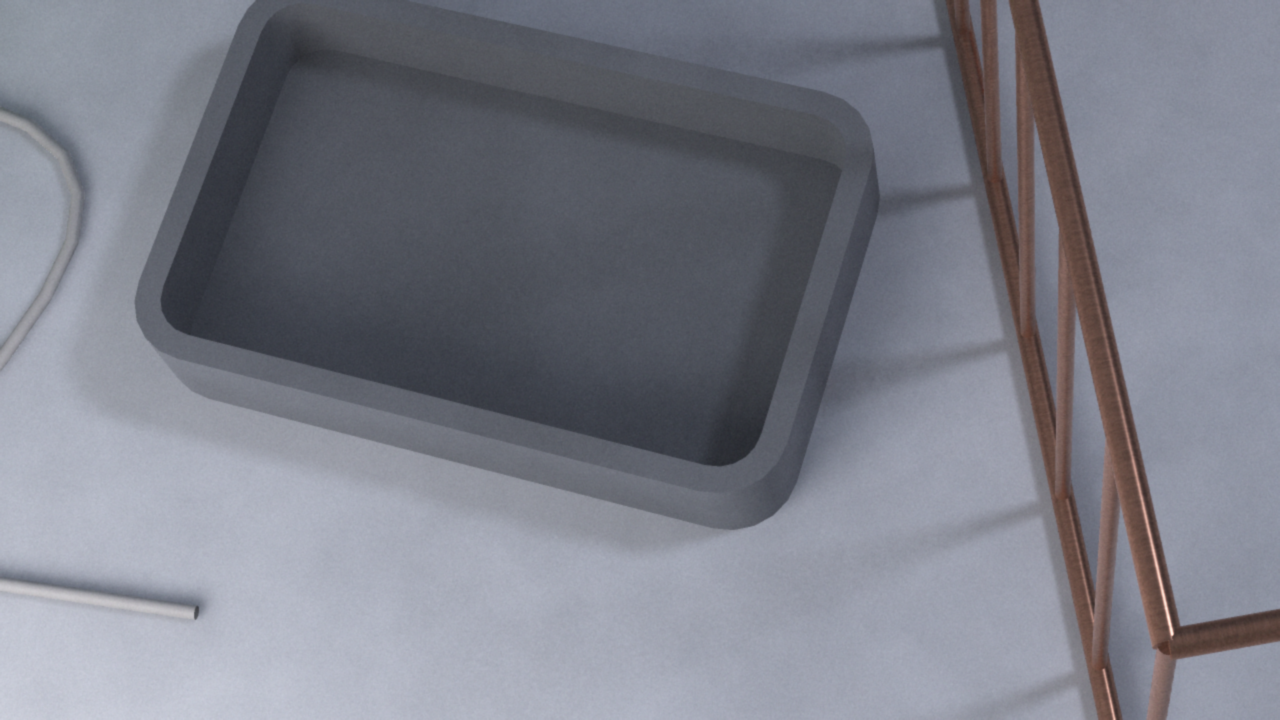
What's the straight distance from the surface at column 897, row 323 over to the tray seen at column 516, row 252? A rough figure will do. Answer: Roughly 106 millimetres.
what is distance between the surface at column 1246, row 119 and the surface at column 694, row 202
A rough figure will do. Answer: Roughly 151 millimetres.
Estimate how far the surface at column 25, row 374 lies from the surface at column 222, row 103 in the physical scene. A rough figure will do. Answer: Roughly 94 millimetres.
Depth to the surface at column 694, row 202, please. A rough figure will do. Answer: Roughly 773 millimetres.
Tell me if the tray seen at column 516, row 252 is nearer to the camera than 1600 millimetres. Answer: Yes.
Camera distance of the surface at column 1246, row 119? A rough figure will do. Answer: Roughly 764 millimetres.
Looking at this photo, what's the depth of the surface at column 754, row 640? A rough figure will do. Answer: Roughly 730 millimetres.
